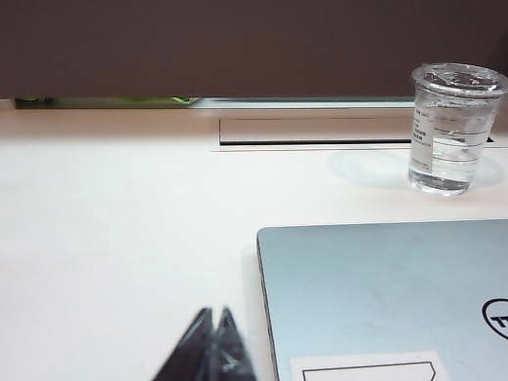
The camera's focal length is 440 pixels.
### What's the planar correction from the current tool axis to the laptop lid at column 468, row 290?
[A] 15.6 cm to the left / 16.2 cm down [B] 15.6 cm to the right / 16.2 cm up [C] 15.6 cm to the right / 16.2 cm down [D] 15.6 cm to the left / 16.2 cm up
C

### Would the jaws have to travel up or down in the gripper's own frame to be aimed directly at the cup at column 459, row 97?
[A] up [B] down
B

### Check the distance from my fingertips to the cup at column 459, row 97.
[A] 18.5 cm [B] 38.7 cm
B

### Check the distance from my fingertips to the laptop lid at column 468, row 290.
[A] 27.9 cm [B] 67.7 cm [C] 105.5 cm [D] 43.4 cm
A

